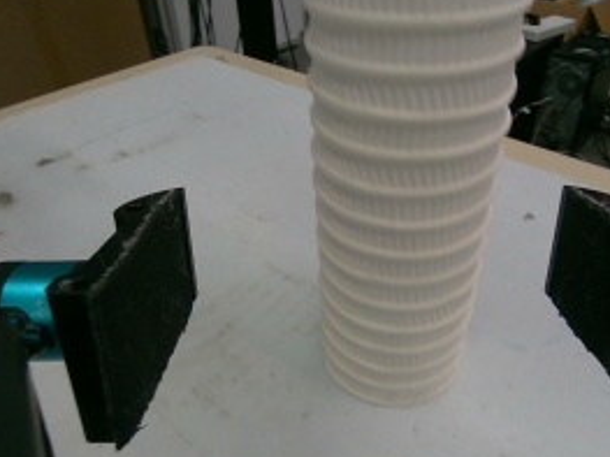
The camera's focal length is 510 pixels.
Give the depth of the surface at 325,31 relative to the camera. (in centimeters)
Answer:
16.6 cm
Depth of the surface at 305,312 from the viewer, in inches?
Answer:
12.5 in
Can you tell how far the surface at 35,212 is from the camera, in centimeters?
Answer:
42.8 cm
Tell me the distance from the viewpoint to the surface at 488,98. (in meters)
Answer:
0.167 m
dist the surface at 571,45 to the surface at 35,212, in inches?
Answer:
67.9 in
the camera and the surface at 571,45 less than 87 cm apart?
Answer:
no
